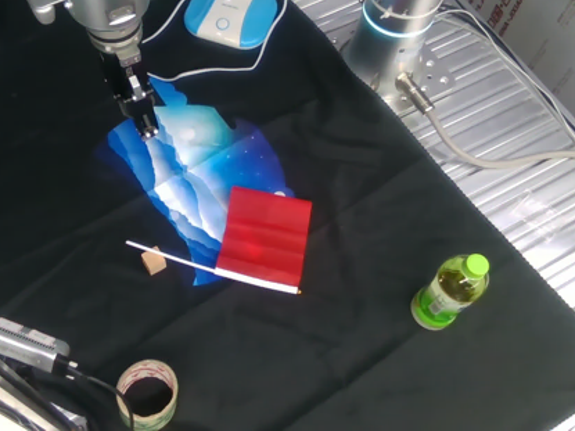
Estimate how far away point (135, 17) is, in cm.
74.9
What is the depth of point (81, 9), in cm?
72.2
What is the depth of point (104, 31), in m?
0.748
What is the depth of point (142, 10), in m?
0.753
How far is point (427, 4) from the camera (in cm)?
102.6
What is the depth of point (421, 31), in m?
1.087
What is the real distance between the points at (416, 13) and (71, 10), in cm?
57.1
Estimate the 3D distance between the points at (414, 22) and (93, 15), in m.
0.571
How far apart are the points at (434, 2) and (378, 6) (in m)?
0.087
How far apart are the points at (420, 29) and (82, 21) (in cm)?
60.3
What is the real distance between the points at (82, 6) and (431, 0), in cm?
58.0
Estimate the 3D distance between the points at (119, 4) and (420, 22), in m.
0.561
